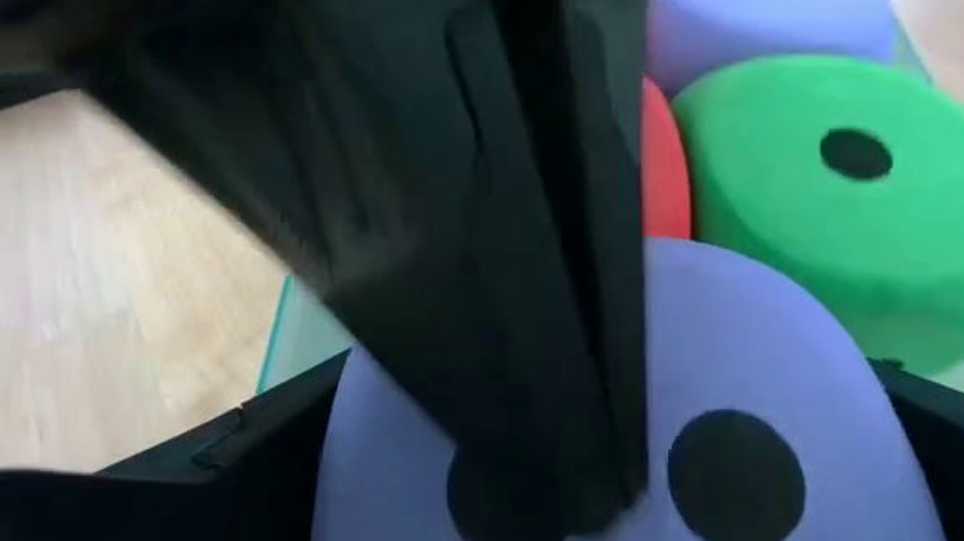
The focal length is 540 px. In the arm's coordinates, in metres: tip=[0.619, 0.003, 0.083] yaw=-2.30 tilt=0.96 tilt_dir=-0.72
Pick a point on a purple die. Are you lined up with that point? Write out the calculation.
Purple die: pixel (755, 5)
Going straight down, the gripper lands at: (577, 447)
Offset right in the picture ≈ 0.049 m
Offset up in the picture ≈ 0.092 m
Picture right, in the arm's axes = (cos(yaw), sin(yaw)) = (cos(-2.30), sin(-2.30)) = (-0.666, -0.746)
Picture up, in the arm's axes = (-sin(yaw), cos(yaw)) = (0.746, -0.666)
Move = offset right × picture right + offset up × picture up = 0.049 × (-0.666, -0.746) + 0.092 × (0.746, -0.666) = (0.036, -0.098) m
Target = tip + move = (0.619, 0.003) + (0.036, -0.098) = (0.655, -0.095) m
Distance to move = √(0.036² + (-0.098)²) = 0.104 m
Lined up (within 0.02 m)? 0.104 ≥ 0.02, so no
